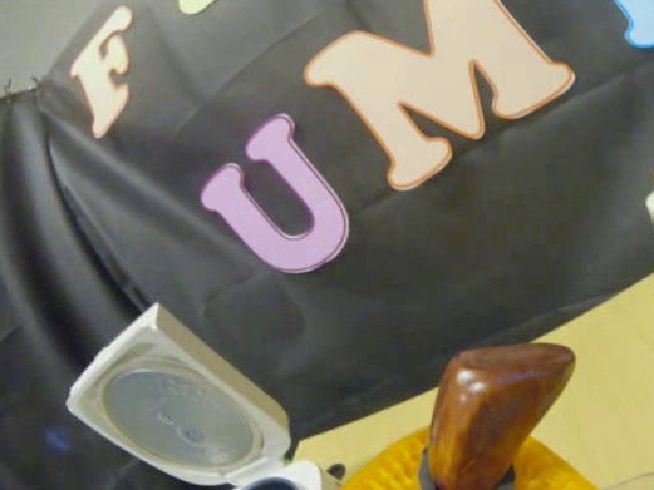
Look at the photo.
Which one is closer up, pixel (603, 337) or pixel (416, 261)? Pixel (603, 337).
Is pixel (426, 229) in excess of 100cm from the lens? No.
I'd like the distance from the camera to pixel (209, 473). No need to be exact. 50cm.
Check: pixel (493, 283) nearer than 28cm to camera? No.
